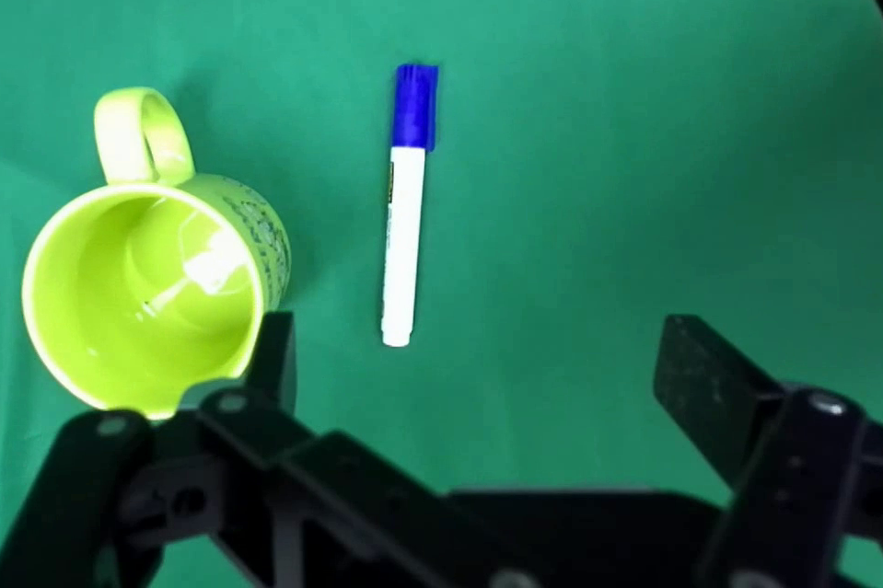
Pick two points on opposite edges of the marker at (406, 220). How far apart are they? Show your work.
Real size ≈ 13.1 cm
Edge pixels: (396, 346), (419, 66)
Size in pixels = sqrt((419 - 396)^2 + (346 - 66)^2) = 281 px
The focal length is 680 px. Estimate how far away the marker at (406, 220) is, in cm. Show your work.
Distance = focal length * real size / size in pixels = 680 * 13.1 / 281 = 31.7 cm
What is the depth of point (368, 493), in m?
0.087
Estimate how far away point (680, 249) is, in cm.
32.1
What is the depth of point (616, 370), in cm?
33.4
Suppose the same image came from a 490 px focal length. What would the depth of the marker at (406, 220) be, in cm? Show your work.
Distance = focal length * real size / size in pixels = 490 * 13.1 / 281 = 22.8 cm
